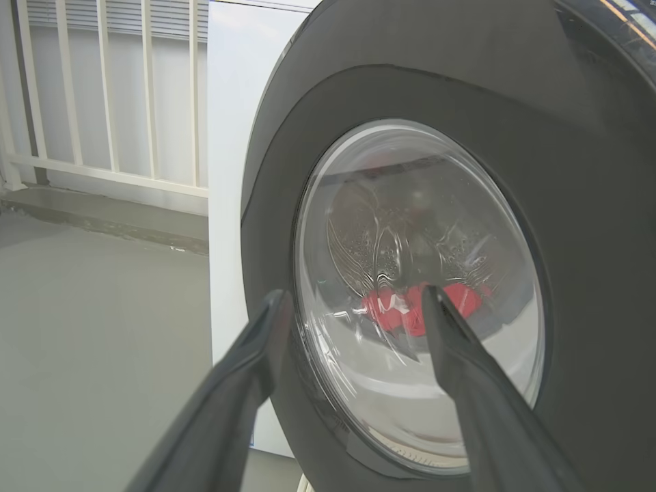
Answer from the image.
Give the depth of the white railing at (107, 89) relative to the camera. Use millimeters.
roughly 1255 millimeters
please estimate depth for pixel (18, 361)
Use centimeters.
roughly 79.6 centimeters
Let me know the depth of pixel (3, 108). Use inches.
roughly 53.4 inches
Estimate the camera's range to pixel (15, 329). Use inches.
roughly 35.1 inches
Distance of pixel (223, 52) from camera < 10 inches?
no
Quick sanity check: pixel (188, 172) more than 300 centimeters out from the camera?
no
